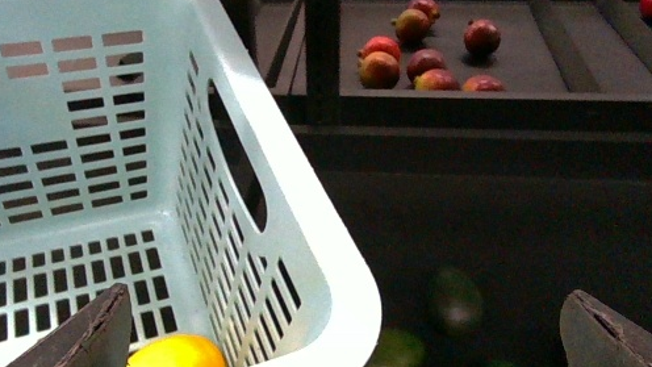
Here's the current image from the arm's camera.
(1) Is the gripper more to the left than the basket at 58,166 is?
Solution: no
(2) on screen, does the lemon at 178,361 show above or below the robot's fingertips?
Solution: below
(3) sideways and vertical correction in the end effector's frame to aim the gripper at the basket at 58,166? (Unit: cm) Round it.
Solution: left 20 centimeters; down 12 centimeters
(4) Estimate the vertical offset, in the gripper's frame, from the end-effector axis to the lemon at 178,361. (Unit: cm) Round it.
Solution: down 16 centimeters
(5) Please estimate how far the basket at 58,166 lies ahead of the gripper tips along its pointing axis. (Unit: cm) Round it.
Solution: 28 centimeters
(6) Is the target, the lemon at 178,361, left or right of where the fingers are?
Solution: left
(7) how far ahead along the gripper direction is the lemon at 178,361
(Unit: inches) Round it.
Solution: 5 inches
